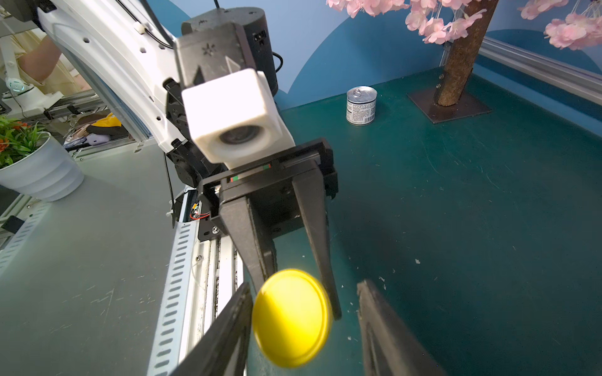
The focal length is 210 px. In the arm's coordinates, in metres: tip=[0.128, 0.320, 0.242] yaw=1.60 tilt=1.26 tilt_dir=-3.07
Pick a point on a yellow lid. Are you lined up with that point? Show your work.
Yellow lid: at (291, 317)
Where the gripper would land, going straight down: (303, 296)
Offset right in the picture ≈ -0.004 m
Offset up in the picture ≈ -0.009 m
Picture right, in the arm's axes = (cos(yaw), sin(yaw)) = (cos(1.60), sin(1.60)) = (-0.029, 1.000)
Picture up, in the arm's axes = (-sin(yaw), cos(yaw)) = (-1.000, -0.029)
Move = offset right × picture right + offset up × picture up = -0.004 × (-0.029, 1.000) + (-0.009) × (-1.000, -0.029) = (0.009, -0.004) m
Target = tip + move = (0.128, 0.320) + (0.009, -0.004) = (0.137, 0.316) m
Distance to move = √(0.009² + (-0.004)²) = 0.010 m
Lined up (within 0.02 m)? 0.010 < 0.02, so yes
